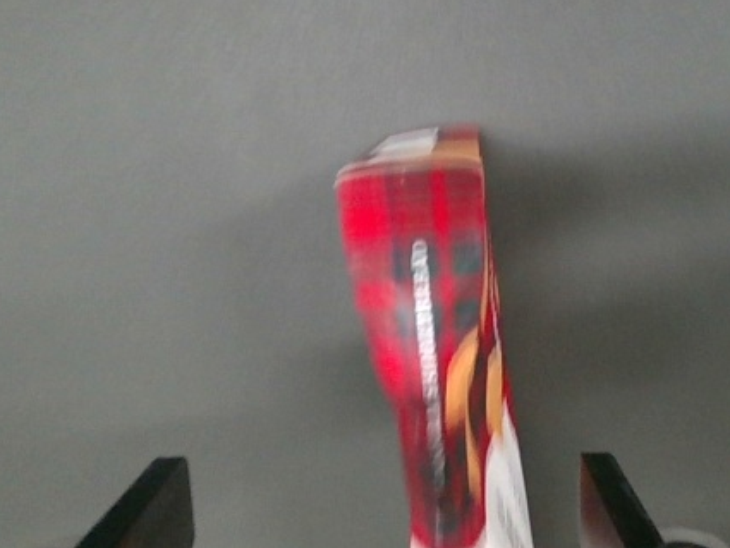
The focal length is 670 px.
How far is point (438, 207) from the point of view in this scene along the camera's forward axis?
0.589 ft

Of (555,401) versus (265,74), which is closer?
(265,74)

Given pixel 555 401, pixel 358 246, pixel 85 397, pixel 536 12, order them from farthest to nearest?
1. pixel 85 397
2. pixel 555 401
3. pixel 536 12
4. pixel 358 246

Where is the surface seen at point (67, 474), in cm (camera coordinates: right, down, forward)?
(-14.2, 9.6, 33.8)

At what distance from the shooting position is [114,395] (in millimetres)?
325

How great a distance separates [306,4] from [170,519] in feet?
0.671

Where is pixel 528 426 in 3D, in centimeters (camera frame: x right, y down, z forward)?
(7.6, 7.1, 30.5)

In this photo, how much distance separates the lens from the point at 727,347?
0.933ft

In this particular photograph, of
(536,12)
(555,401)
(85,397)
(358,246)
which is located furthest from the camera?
(85,397)

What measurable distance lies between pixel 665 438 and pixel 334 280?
16.9 centimetres

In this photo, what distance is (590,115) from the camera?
267 mm

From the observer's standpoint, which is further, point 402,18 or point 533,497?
point 533,497

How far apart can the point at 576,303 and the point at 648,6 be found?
5.00 inches

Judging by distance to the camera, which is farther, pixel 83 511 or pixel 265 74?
pixel 83 511

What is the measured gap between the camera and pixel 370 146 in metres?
0.281

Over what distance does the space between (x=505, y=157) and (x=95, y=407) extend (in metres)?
0.222

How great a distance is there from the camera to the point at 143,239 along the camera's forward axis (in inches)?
11.94

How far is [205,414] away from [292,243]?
9.4 centimetres

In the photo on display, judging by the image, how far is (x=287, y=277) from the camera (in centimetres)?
30.0

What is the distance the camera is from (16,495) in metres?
0.344

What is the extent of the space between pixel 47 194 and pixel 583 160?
23.3cm

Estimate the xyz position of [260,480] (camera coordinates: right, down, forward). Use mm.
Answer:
(-49, 98, 327)

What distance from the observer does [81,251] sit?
30.8cm
